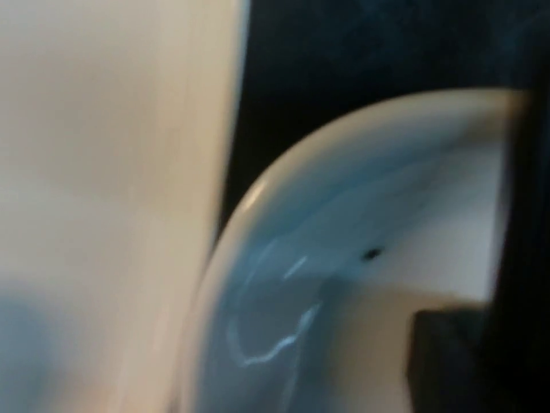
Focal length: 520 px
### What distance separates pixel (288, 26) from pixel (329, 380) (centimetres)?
roughly 9.2 cm

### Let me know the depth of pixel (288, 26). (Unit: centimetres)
roughly 11.9 cm

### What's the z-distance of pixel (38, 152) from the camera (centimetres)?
roughly 11.6 cm

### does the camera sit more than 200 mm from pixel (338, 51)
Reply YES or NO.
NO

